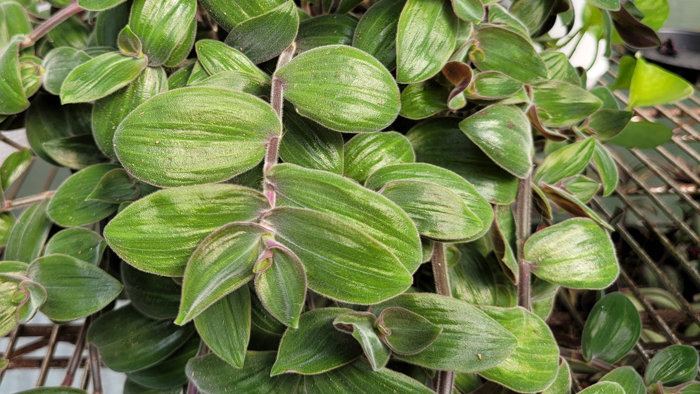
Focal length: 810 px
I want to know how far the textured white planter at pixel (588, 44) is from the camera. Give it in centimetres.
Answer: 67.8 cm
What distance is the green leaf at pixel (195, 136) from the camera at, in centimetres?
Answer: 27.0 cm
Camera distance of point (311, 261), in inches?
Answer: 10.3 in
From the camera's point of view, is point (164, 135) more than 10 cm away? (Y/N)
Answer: Y
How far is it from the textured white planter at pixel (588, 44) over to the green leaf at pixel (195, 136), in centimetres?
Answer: 50.8 cm
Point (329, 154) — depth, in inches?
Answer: 11.8 in
